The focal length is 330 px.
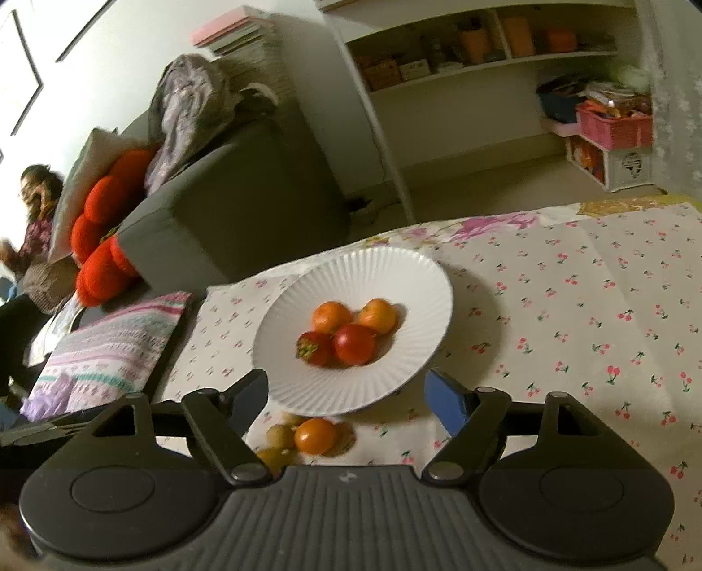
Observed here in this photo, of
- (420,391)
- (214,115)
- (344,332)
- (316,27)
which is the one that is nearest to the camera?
(420,391)

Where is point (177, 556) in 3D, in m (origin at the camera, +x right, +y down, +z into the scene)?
(-0.025, 0.039, 0.031)

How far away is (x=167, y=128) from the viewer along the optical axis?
758 millimetres

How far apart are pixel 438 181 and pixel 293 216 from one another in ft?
2.394

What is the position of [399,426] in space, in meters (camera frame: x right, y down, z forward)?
(0.040, 0.115, 0.255)

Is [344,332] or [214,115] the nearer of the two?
[344,332]

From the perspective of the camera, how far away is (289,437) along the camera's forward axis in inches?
10.62

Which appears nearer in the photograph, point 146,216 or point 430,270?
point 430,270

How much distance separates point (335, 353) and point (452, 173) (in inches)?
44.53

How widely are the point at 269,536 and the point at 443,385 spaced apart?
79 mm

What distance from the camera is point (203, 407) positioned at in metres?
0.079

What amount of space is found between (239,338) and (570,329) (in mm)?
393

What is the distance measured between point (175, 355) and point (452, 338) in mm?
404

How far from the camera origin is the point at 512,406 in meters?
0.081

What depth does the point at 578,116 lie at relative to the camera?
808 millimetres

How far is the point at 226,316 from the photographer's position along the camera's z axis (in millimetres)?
480

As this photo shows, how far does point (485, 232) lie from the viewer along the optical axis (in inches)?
15.52

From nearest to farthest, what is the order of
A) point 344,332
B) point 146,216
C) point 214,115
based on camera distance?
point 344,332 → point 146,216 → point 214,115

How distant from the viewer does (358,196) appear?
4.198ft

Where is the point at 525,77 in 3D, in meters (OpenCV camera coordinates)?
(0.652, -0.781, 0.941)

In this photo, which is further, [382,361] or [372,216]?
[372,216]

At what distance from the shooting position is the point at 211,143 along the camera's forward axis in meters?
0.639

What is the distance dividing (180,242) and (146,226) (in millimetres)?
68
